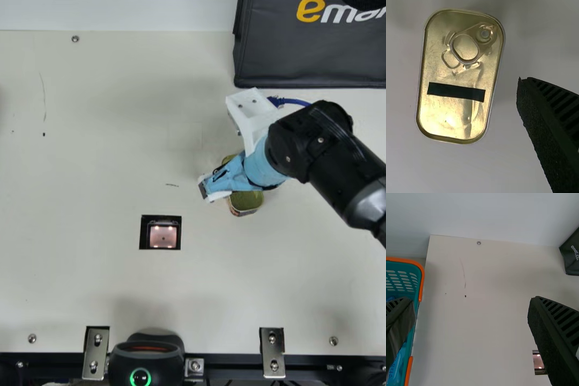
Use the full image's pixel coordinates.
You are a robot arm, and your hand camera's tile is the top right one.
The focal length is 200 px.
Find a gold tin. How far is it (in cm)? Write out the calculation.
Pixel: (473, 76)
Edge pixels: (447, 141), (468, 11)
Size in the image = √((468 − 447)² + (141 − 11)²) = 132 px
Physical size ≈ 10.3 cm
Depth = focal length × physical size ÷ size in the image = 200 × 10.3 ÷ 132 = 15.6 cm
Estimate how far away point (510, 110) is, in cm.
20.5
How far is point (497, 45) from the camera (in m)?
0.15
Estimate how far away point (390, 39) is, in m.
0.19
